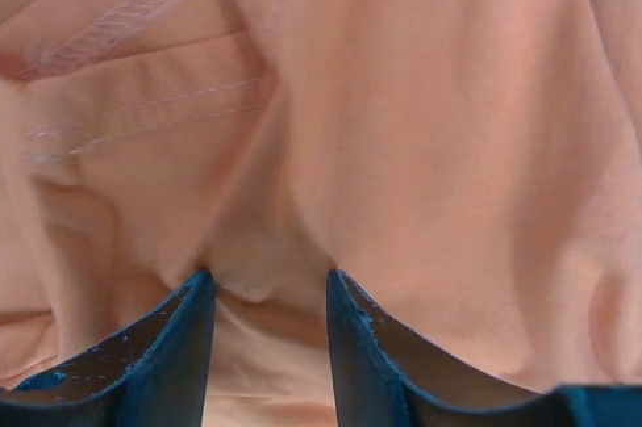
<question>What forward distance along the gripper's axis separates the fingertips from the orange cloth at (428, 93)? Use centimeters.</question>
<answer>2.9</answer>
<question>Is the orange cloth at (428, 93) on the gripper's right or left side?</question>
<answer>right</answer>
